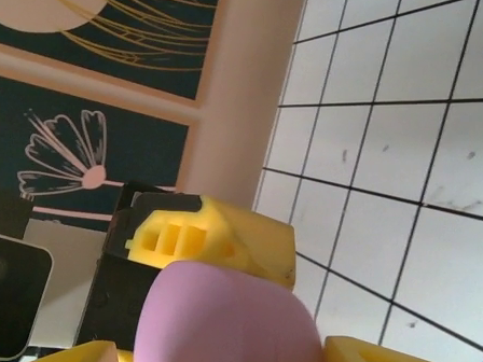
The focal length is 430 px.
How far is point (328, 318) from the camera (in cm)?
49.4
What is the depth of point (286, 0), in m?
0.731
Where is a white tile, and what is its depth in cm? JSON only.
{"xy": [460, 261], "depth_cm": 36.2}
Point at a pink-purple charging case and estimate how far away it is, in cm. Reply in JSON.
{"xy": [228, 352], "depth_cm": 8.2}
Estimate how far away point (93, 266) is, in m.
0.185
